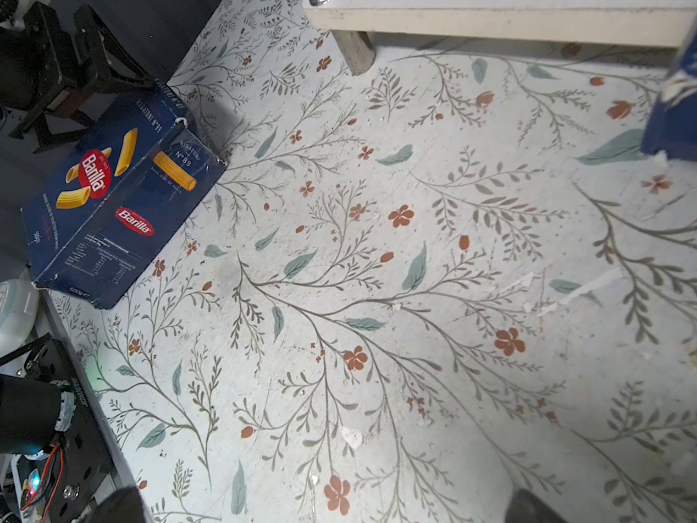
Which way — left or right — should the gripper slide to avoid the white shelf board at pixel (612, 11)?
left
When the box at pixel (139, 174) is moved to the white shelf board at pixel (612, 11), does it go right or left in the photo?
right
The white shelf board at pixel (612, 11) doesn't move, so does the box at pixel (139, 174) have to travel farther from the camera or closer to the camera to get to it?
closer
